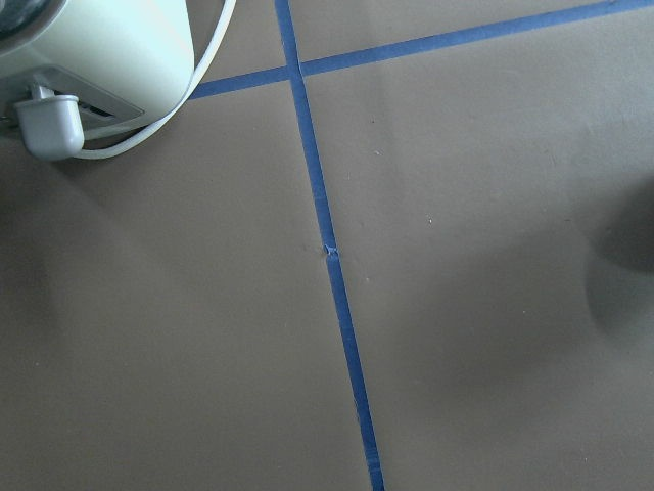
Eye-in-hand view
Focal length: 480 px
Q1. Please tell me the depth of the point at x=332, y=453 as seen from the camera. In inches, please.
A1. 14.2 inches

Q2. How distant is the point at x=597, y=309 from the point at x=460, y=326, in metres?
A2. 0.103 metres

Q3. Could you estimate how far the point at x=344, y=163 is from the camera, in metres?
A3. 0.347 metres

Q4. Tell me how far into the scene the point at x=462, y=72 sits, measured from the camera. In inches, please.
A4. 13.5 inches

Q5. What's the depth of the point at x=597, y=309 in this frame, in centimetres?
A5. 35.4 centimetres

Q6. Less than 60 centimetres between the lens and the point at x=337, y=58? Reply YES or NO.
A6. YES

